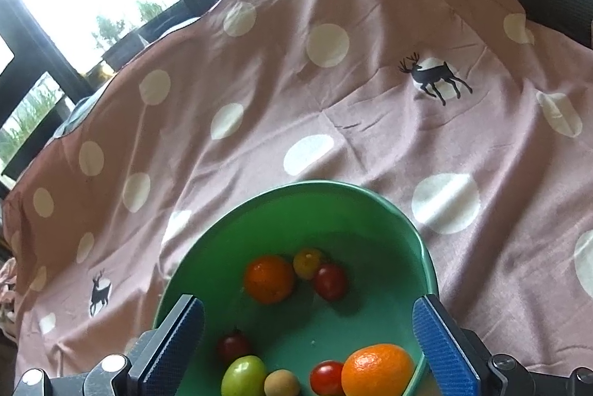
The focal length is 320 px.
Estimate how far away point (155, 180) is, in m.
0.485
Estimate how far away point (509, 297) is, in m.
0.195
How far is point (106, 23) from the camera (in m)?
0.913
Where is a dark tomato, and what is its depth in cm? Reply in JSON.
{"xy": [233, 346], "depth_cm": 24.5}
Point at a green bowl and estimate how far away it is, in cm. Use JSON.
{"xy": [359, 230], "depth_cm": 24.9}
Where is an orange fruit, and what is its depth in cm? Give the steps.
Location: (267, 276)
Edge pixels: (243, 279), (294, 279)
Span in pixels = 294 - 243 = 51 px
Physical span ~ 4.3 cm
Depth = focal length * physical span / span in pixels = 320 * 4.3 / 51 = 27.0 cm
